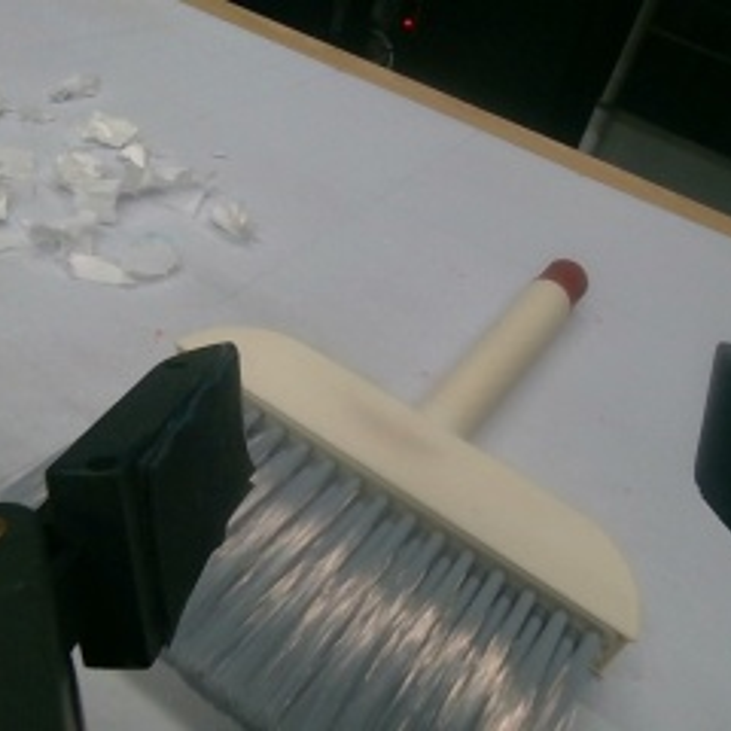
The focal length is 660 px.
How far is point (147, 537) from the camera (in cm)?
6.9
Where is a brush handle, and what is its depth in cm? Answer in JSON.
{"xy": [461, 400], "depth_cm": 25.0}
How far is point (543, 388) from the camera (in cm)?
27.4
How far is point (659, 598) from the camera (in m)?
0.210
